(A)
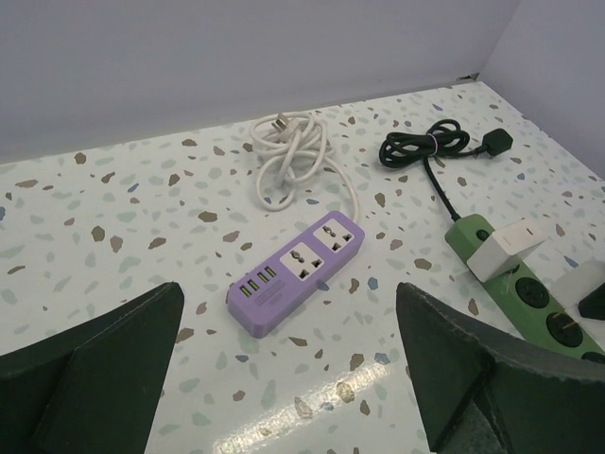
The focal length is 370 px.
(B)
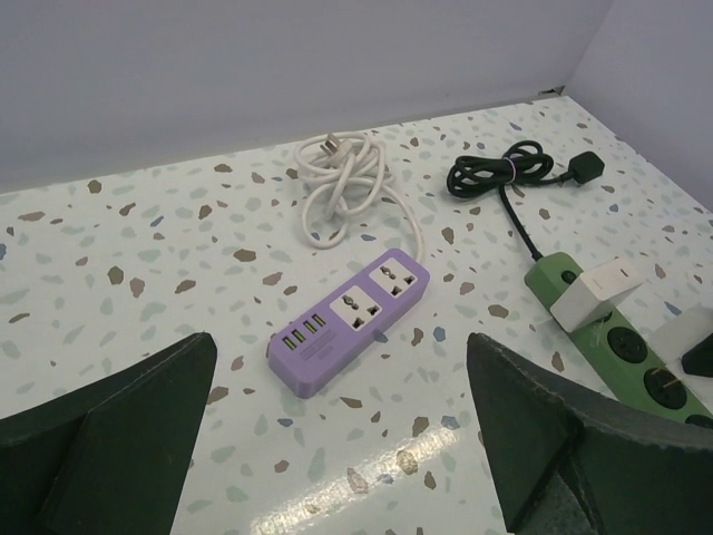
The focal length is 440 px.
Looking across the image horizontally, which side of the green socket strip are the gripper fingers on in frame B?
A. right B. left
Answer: B
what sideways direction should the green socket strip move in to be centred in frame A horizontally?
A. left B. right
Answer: A
